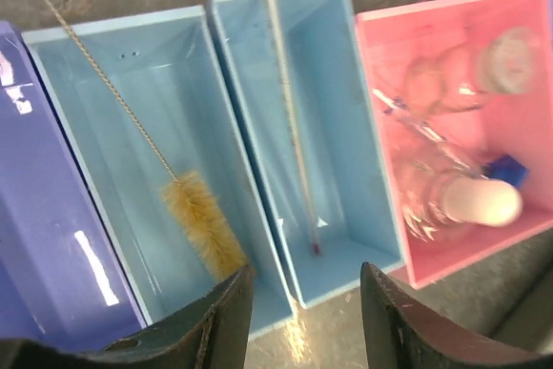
Input: After mirroring the image left-to-right, is the purple bin seen at (67, 298) on the right or left side?
Output: right
Input: Would a small pan to the left move the bottle seen at (459, 80) closer to the edge of the picture?
Output: yes
